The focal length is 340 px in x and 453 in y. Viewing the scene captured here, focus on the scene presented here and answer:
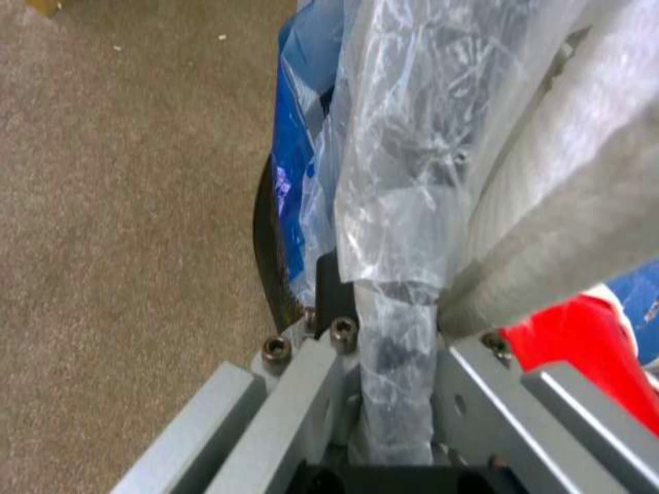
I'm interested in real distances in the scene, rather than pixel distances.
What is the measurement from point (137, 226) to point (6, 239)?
0.11 metres

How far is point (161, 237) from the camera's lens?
0.39m

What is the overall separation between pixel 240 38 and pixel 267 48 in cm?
4.4

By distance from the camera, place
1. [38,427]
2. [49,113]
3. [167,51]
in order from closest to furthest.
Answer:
[38,427]
[49,113]
[167,51]

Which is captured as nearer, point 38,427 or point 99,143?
point 38,427

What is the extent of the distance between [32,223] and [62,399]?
140 millimetres

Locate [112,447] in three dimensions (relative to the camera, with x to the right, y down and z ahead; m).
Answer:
(-0.205, 0.141, 0.313)

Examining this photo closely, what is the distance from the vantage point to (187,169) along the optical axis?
1.392 feet

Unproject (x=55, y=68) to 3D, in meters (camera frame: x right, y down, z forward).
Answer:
(-0.318, -0.158, 0.383)

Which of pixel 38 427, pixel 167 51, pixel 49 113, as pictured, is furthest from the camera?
pixel 167 51

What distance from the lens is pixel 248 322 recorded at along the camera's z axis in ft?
1.33

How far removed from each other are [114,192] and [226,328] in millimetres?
173

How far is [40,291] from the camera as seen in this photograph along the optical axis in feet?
1.07

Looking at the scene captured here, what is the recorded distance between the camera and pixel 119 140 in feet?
1.30

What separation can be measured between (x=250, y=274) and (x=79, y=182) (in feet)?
0.66

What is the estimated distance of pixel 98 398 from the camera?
32.0 centimetres

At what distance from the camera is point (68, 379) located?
1.032ft

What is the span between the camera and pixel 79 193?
0.36 metres

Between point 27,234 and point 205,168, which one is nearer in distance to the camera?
point 27,234

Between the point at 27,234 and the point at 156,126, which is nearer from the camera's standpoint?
the point at 27,234

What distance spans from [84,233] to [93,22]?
21.6cm

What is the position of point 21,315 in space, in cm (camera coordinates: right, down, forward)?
(-29.3, 4.7, 31.4)

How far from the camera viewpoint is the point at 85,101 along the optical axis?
1.277 feet
